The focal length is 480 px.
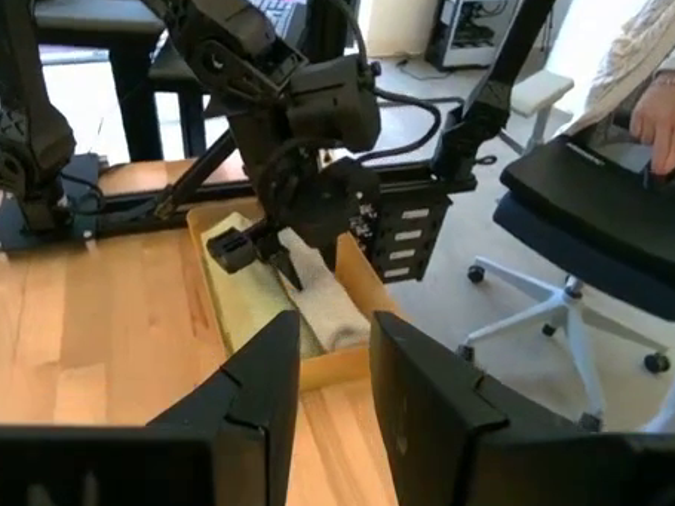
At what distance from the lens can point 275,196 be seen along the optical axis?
440mm

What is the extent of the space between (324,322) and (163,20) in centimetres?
30.6

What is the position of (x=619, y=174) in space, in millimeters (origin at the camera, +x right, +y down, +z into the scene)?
(737, -207, 1332)

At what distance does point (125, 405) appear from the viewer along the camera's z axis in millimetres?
451

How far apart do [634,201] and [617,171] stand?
0.14m

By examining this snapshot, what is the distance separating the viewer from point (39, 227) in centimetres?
57.8

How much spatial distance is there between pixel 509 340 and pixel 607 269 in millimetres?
502

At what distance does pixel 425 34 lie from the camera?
3436 mm

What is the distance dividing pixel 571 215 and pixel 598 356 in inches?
25.22

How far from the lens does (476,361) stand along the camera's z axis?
1.52m

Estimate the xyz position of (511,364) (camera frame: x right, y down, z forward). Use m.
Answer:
(0.530, 0.344, 1.537)

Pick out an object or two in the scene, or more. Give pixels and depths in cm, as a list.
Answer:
- office chair [644, 235]: 113.7 cm
- basket [324, 370]: 47.1 cm
- grey roll [324, 310]: 49.2 cm

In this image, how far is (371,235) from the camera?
2.533 ft

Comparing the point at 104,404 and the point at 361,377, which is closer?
the point at 104,404

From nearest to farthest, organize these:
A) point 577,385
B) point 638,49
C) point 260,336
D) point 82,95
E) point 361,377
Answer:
point 260,336, point 361,377, point 638,49, point 577,385, point 82,95

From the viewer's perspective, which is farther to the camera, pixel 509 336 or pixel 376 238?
pixel 509 336

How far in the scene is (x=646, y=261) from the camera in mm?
1103

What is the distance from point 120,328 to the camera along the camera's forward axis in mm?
516
